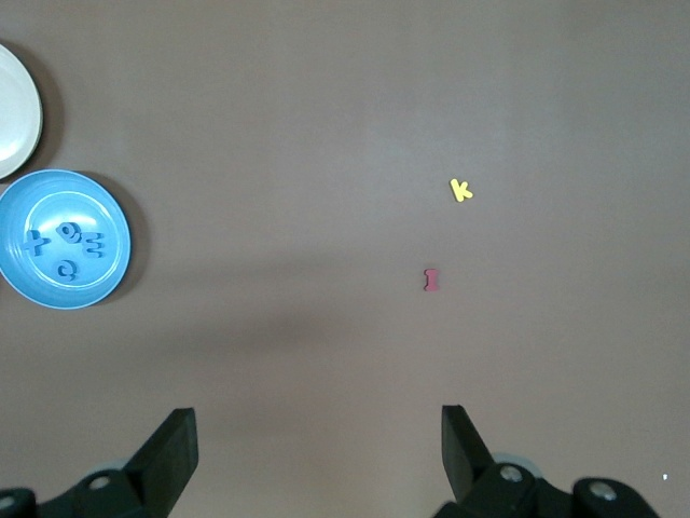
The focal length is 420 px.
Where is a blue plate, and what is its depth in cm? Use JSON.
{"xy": [66, 248], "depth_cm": 61.1}
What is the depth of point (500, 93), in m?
0.583
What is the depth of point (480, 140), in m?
0.591
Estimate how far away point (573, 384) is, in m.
0.636
